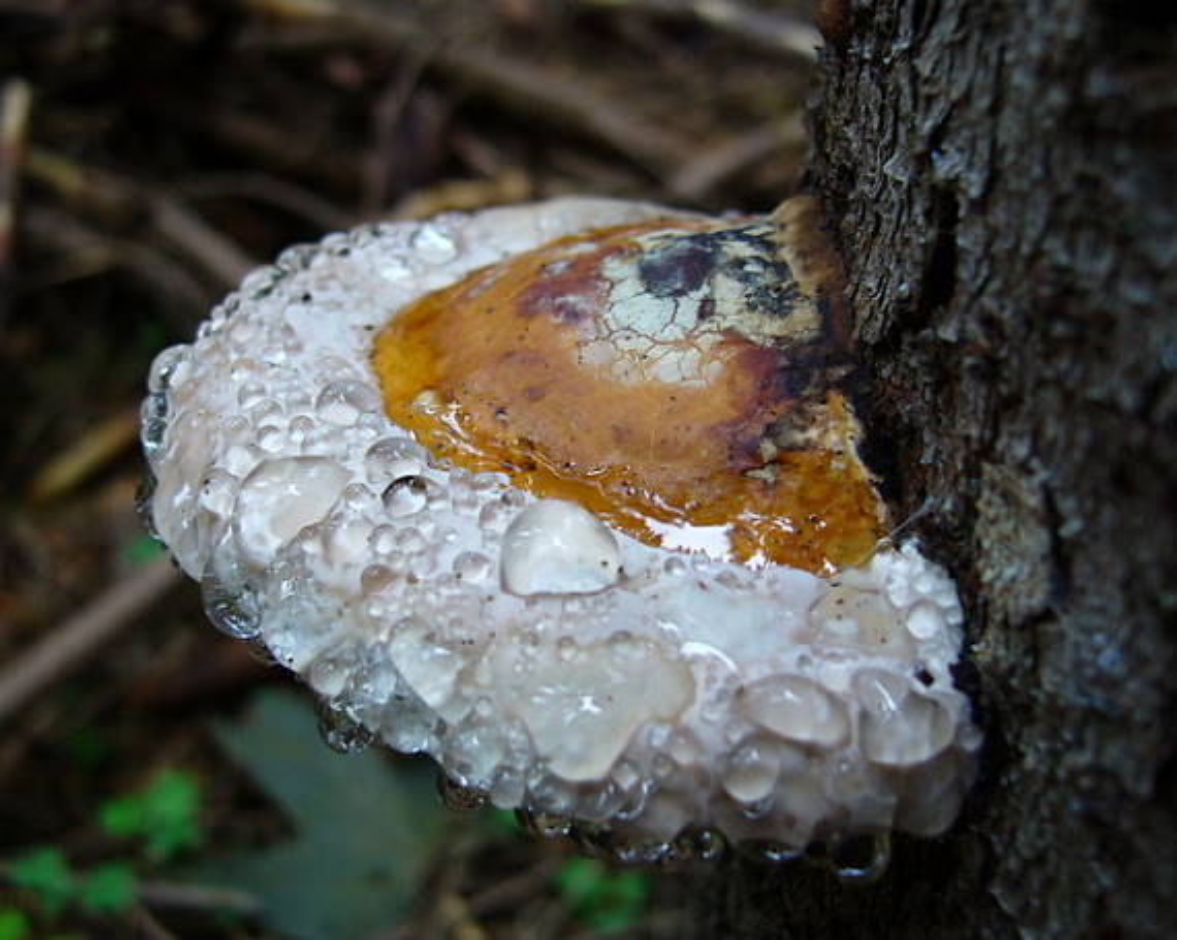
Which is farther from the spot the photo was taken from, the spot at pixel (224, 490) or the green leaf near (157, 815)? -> green leaf near (157, 815)
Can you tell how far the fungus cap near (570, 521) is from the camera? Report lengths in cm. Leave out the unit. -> 18.3
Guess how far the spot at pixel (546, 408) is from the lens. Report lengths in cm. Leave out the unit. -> 19.4
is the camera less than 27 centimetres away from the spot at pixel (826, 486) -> Yep
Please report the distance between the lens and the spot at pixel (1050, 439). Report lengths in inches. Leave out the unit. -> 6.8
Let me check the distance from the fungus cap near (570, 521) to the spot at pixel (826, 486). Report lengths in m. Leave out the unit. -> 0.031
